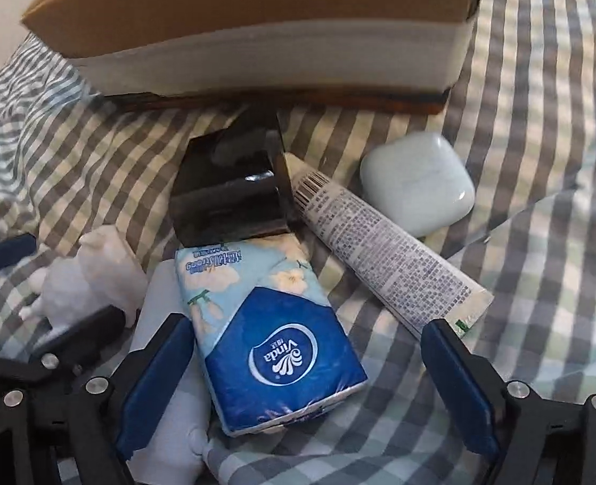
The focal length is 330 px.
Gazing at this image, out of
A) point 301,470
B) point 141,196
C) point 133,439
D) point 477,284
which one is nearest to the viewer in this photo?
point 133,439

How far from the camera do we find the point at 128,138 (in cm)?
18.8

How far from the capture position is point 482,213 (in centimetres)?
13.6

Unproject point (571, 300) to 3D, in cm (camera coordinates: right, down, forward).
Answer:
(10.2, 2.3, 9.0)

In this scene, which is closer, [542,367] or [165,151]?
[542,367]

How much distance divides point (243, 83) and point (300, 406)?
14.4 cm

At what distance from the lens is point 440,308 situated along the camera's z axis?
0.382 feet

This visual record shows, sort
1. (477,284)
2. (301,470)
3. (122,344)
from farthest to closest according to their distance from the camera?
(122,344) → (477,284) → (301,470)

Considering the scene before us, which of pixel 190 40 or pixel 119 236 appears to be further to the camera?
pixel 119 236

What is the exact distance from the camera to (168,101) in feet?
0.588

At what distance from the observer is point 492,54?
146 millimetres

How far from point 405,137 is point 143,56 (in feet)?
0.444

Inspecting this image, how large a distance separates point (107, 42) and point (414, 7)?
5.47 inches

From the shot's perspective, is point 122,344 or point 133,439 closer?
point 133,439

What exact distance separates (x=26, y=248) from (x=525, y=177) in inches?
10.94

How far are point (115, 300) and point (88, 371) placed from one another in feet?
0.123

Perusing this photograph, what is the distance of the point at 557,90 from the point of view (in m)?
0.126

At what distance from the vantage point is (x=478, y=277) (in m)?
0.118

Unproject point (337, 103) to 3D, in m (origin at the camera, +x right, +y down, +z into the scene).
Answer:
(0.021, -0.073, 0.162)

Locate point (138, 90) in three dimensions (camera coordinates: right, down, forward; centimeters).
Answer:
(-9.5, -8.8, 16.3)

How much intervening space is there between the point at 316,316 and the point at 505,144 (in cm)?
12.4

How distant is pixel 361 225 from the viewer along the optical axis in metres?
0.136

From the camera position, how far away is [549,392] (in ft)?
0.243
